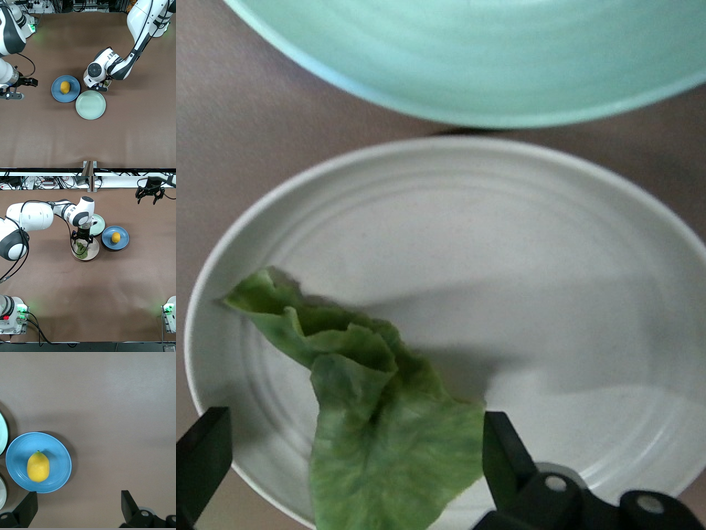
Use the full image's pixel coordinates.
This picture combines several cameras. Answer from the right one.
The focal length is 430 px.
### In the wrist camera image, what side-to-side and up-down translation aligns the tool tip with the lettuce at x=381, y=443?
right 0.009 metres, down 0.012 metres

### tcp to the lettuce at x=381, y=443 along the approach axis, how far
0.013 metres

